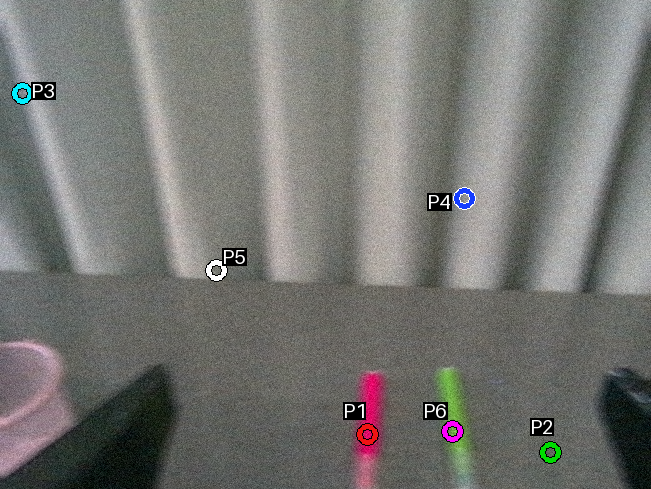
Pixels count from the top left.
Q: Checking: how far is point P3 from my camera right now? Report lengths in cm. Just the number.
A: 59.0
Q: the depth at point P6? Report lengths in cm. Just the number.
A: 41.8
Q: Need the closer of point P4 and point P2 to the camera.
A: point P2
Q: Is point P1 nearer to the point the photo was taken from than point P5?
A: yes
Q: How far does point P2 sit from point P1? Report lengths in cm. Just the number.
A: 14.8
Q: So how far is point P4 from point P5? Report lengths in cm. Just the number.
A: 32.7
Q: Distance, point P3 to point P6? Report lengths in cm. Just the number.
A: 57.2
